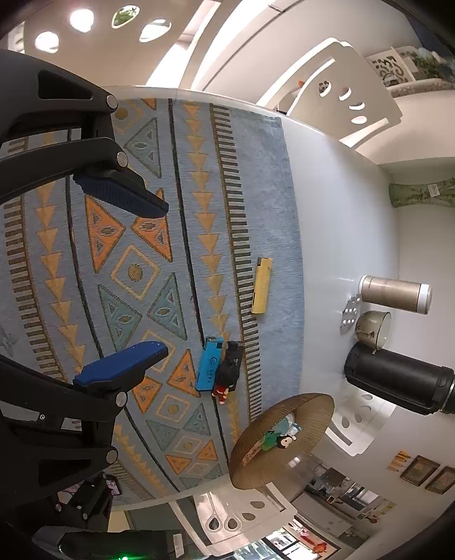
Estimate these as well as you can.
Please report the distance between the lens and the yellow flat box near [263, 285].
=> 11.5 inches
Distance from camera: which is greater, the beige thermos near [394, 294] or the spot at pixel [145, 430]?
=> the beige thermos near [394, 294]
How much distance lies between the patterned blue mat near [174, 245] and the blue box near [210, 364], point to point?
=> 6.2 inches
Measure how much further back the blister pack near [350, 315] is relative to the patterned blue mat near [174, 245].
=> 8.2 inches
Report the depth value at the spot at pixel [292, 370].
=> 14.5 inches
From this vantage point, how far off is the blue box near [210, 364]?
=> 10.5 inches
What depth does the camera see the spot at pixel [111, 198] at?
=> 3.2 inches
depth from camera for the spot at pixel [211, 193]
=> 9.9 inches
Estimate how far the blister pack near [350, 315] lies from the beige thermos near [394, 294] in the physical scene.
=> 4.9 inches
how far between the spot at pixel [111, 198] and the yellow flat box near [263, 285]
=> 9.5 inches
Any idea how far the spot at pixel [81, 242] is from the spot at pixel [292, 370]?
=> 15.6 inches
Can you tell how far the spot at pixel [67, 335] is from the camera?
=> 7.5 inches
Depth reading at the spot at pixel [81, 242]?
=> 7.5 inches
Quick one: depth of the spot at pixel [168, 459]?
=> 10.4 inches
